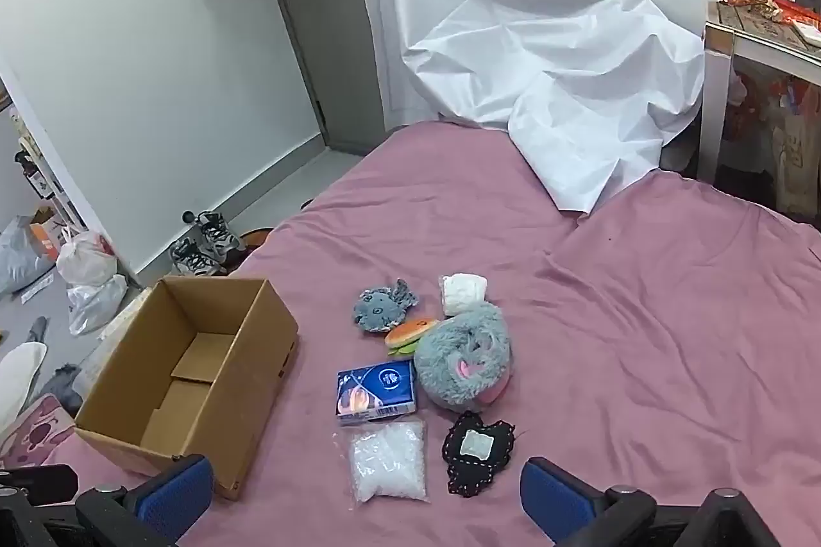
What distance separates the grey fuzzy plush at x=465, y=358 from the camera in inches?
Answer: 15.1 inches
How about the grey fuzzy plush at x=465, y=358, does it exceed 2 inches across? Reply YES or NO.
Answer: YES
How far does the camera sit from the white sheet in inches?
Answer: 26.9 inches
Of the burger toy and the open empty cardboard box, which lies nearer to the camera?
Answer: the burger toy
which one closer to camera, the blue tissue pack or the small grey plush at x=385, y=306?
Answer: the blue tissue pack
